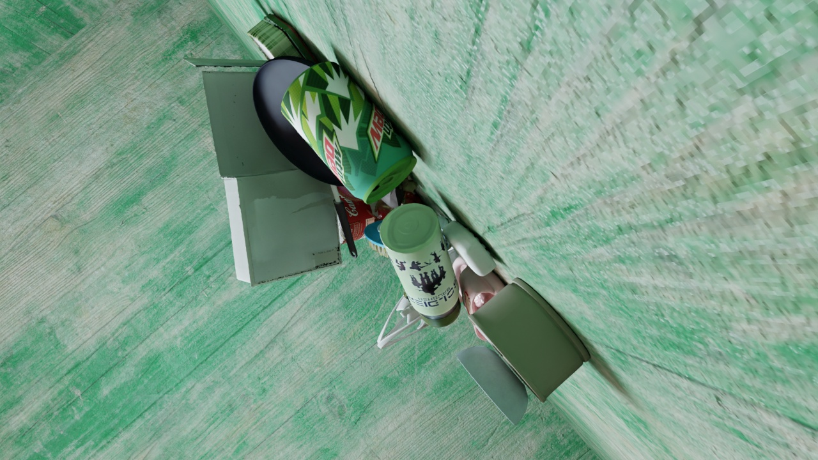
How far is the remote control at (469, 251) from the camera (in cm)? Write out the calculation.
Edge pixels: (449, 222), (489, 273)
Physical size parallel to the image plane: about 8.2 cm
Size in pixels = sqrt((489 - 449)^2 + (273 - 222)^2) = 65 px
Focal length: about 590 px
Distance from the camera = focal length * physical size / size in pixels = 590 * 8.2 / 65 = 74.4 cm
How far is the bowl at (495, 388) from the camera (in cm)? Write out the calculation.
Edge pixels: (464, 349), (522, 417)
Physical size parallel to the image plane: about 10.7 cm
Size in pixels = sqrt((522 - 464)^2 + (417 - 349)^2) = 89 px
Distance from the camera = focal length * physical size / size in pixels = 590 * 10.7 / 89 = 70.9 cm
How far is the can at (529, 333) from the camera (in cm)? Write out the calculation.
Edge pixels: (494, 295), (566, 379)
Physical size parallel to the image plane: about 12.8 cm
Size in pixels = sqrt((566 - 494)^2 + (379 - 295)^2) = 111 px
Distance from the camera = focal length * physical size / size in pixels = 590 * 12.8 / 111 = 68.0 cm
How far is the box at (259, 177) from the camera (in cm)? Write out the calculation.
Edge pixels: (245, 60), (295, 276)
Physical size parallel to the image plane: about 34.4 cm
Size in pixels = sqrt((295 - 245)^2 + (276 - 60)^2) = 222 px
Distance from the camera = focal length * physical size / size in pixels = 590 * 34.4 / 222 = 91.4 cm
